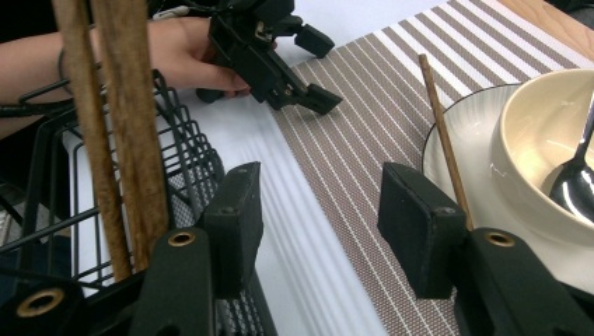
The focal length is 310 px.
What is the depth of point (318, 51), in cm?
34.3
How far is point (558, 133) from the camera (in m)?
0.233
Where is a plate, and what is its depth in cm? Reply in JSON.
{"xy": [471, 116], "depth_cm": 26.3}
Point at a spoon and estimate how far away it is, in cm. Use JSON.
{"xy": [572, 189], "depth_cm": 19.6}
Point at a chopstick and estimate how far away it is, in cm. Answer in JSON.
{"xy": [112, 227], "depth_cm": 10.7}
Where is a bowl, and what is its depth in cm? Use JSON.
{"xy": [538, 128], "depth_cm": 23.4}
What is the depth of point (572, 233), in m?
0.169
